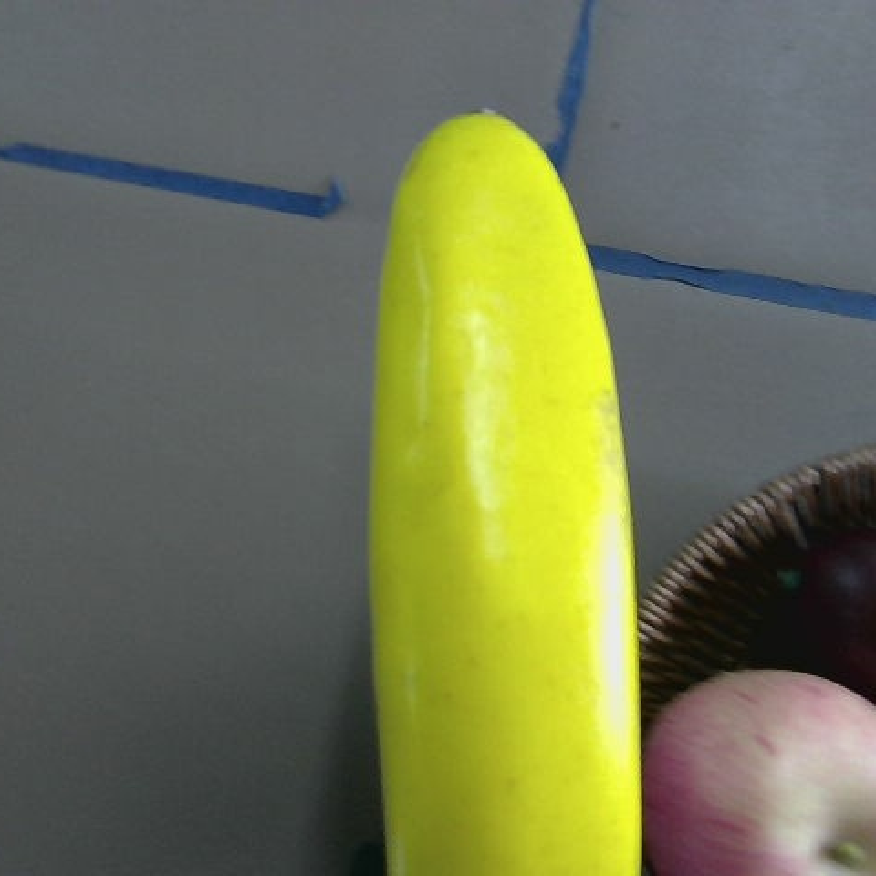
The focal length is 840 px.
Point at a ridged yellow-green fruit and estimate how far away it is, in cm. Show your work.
Pixel: (504, 579)
Edge pixels: (371, 501), (627, 491)
Apparent size = sqrt((627 - 371)^2 + (501 - 491)^2) = 256 px
Physical size ≈ 3.8 cm
Depth = focal length * physical size / apparent size = 840 * 3.8 / 256 = 12.5 cm
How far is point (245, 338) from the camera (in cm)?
36.8
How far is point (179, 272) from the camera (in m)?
0.380
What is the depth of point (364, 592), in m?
0.340
